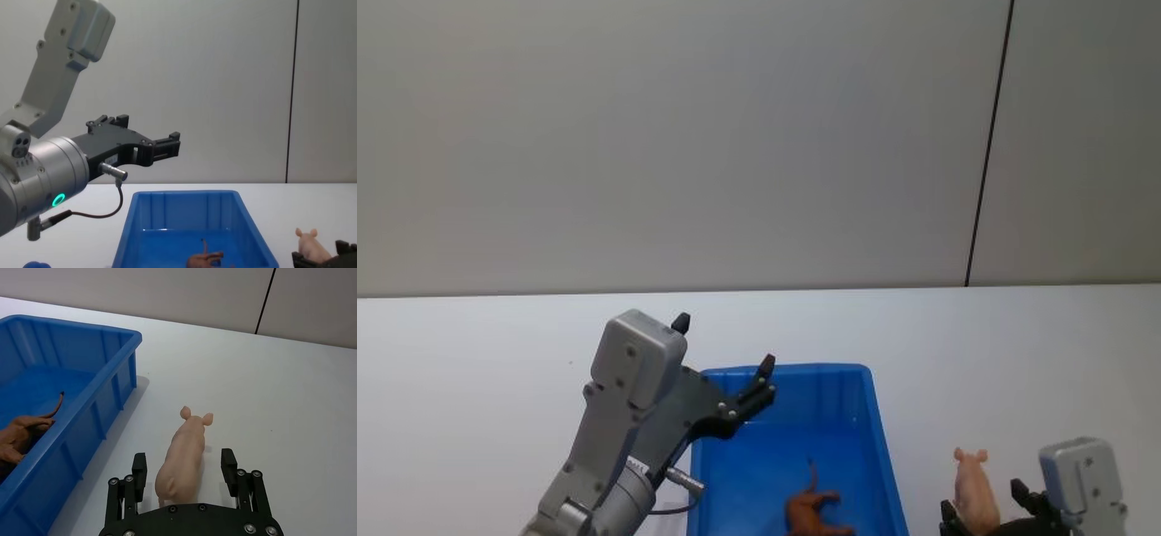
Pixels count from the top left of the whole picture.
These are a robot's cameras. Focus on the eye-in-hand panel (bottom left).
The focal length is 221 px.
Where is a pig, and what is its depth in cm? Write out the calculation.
Pixel: (189, 435)
Edges: (166, 452), (202, 460)
Span in pixels = sqrt((202 - 166)^2 + (460 - 452)^2) = 37 px
True span: about 2.9 cm
Distance = focal length * true span / span in pixels = 221 * 2.9 / 37 = 17.3 cm
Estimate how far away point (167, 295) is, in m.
0.458
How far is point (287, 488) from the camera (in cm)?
20.0
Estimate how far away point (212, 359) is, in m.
0.364
